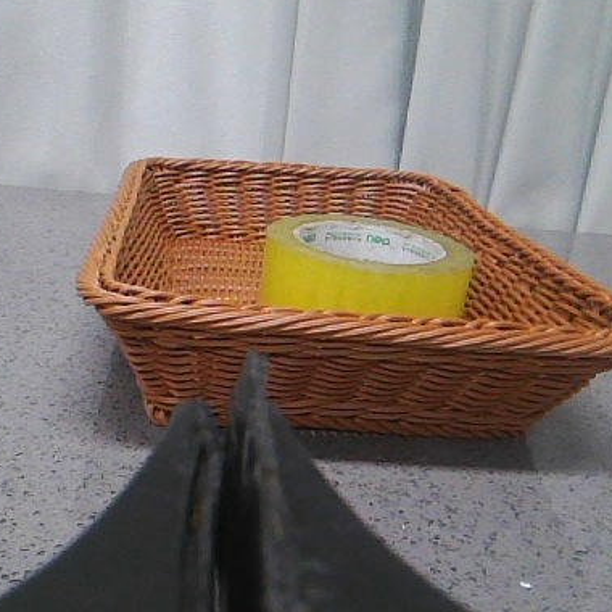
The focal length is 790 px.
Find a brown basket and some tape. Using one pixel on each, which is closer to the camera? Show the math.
Brown basket: at (203, 308), depth: about 29.8 cm
Tape: at (368, 264), depth: about 38.4 cm
Comparison: 29.8 < 38.4
Closer: brown basket
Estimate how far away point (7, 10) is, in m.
0.73
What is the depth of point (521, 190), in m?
0.79
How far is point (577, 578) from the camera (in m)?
0.27
